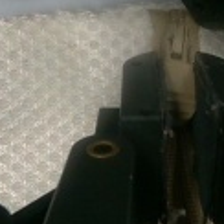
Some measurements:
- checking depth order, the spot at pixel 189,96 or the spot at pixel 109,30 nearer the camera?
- The spot at pixel 189,96, I think.
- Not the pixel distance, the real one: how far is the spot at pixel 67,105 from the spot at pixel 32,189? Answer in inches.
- About 1.0 inches apart.
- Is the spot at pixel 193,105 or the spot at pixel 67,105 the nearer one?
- The spot at pixel 193,105 is closest.
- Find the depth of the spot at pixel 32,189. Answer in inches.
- Roughly 4.6 inches.
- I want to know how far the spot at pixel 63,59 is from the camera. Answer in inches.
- The spot at pixel 63,59 sits about 4.6 inches away.
